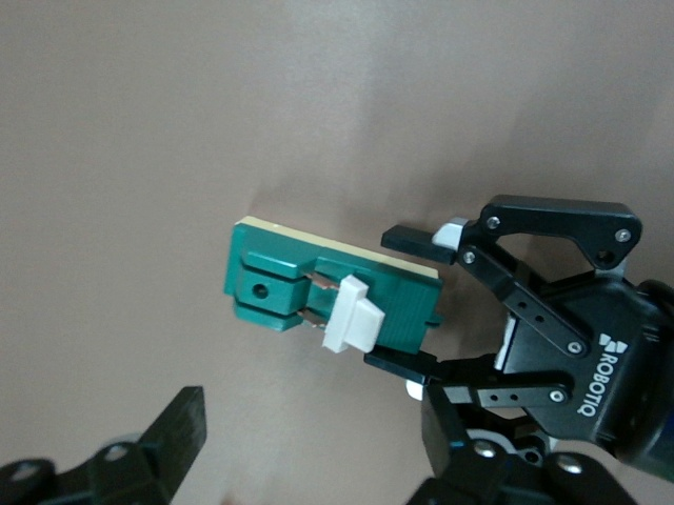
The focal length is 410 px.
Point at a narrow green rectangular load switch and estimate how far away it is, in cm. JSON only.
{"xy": [291, 278], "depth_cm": 20.2}
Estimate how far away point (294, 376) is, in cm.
27.7
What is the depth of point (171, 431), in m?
0.124
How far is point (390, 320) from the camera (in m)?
0.217
